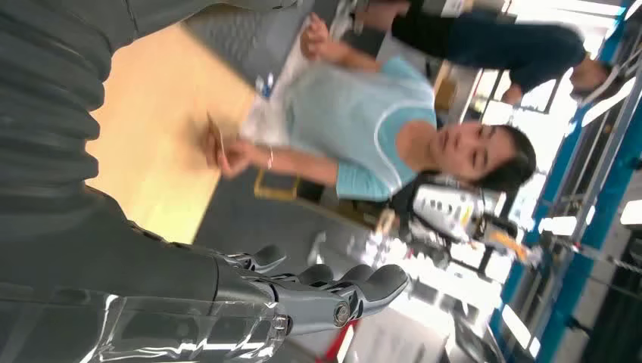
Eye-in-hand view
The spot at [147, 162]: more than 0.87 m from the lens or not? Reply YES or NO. NO
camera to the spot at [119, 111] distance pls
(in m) 0.443 m
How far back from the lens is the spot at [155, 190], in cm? 56.8 cm
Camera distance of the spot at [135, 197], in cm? 53.6 cm
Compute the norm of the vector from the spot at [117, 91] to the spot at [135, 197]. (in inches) 7.2 in
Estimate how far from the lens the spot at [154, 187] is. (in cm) 56.4 cm
